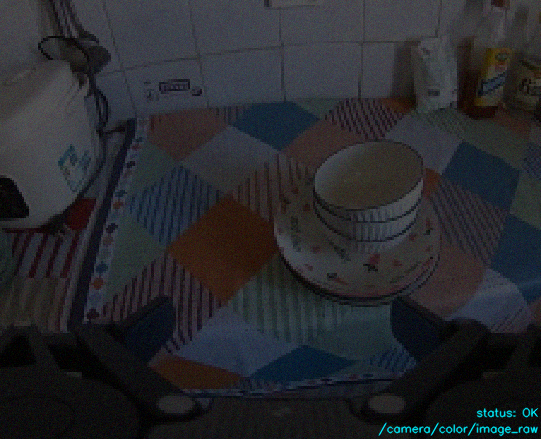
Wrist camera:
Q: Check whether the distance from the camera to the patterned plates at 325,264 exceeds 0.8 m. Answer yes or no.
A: No.
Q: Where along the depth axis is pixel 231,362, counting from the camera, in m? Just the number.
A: 0.433
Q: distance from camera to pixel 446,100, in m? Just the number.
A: 0.617
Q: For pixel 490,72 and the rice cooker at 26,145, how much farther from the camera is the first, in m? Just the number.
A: 0.135
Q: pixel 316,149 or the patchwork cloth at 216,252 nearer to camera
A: patchwork cloth at 216,252
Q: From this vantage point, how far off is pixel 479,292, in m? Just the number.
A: 0.390
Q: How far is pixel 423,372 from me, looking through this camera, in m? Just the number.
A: 0.069
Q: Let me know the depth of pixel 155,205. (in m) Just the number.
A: 0.534
